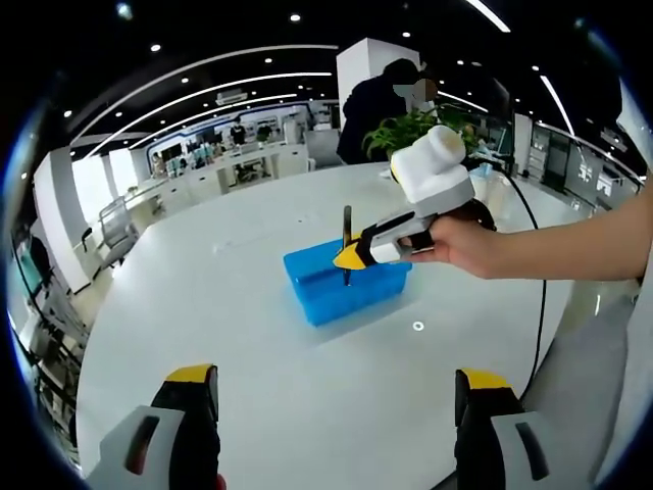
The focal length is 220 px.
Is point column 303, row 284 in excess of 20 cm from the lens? yes
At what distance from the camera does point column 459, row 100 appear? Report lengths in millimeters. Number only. 3421
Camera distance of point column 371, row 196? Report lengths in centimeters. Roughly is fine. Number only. 69
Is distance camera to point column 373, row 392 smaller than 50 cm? yes
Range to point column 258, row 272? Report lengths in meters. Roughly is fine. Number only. 0.40
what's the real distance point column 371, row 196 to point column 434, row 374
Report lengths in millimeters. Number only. 590
